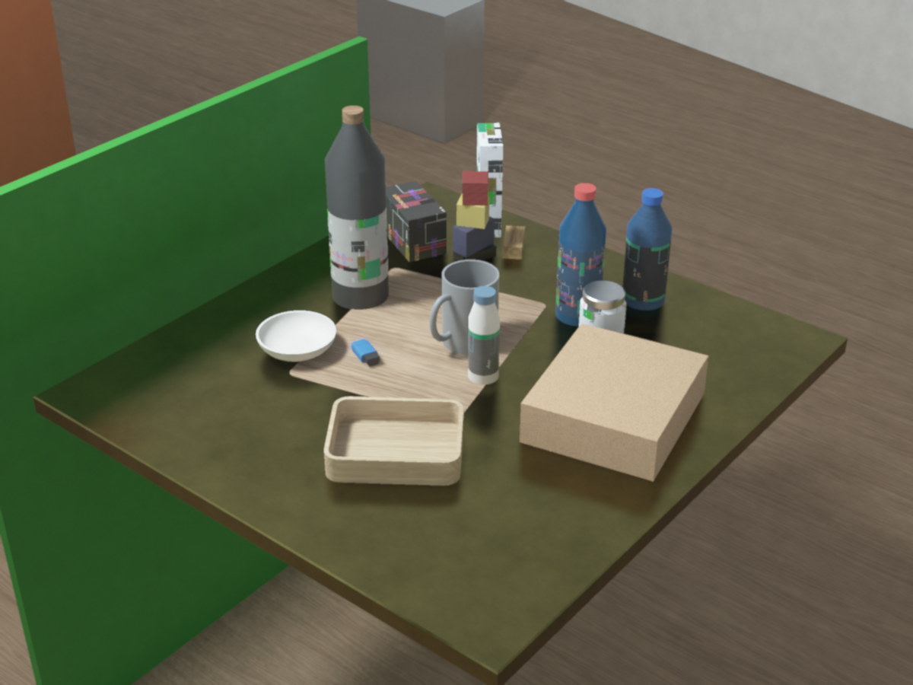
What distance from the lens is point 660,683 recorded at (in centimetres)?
255.1

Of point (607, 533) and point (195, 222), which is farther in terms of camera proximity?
point (195, 222)

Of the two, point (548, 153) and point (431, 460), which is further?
point (548, 153)

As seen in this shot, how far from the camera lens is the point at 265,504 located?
1726mm

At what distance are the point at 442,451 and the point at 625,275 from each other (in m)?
0.474

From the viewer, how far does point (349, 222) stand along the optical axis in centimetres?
202.7

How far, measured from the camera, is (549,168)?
4342 millimetres

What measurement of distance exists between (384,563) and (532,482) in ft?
0.781

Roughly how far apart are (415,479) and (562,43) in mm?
3744

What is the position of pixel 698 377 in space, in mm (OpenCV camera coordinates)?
(329, 48, 1866)

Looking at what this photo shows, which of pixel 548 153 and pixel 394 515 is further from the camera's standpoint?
pixel 548 153

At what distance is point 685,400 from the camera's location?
1.826 metres

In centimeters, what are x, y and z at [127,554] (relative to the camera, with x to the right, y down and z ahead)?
(-57.7, 37.2, 241.0)

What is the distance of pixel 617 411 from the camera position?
178.2 cm

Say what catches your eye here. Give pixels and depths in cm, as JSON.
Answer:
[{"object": "box", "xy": [614, 401], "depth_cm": 180.0}]

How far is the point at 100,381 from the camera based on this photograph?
1950mm

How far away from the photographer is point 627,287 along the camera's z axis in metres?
2.107

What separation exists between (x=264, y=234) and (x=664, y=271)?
727mm
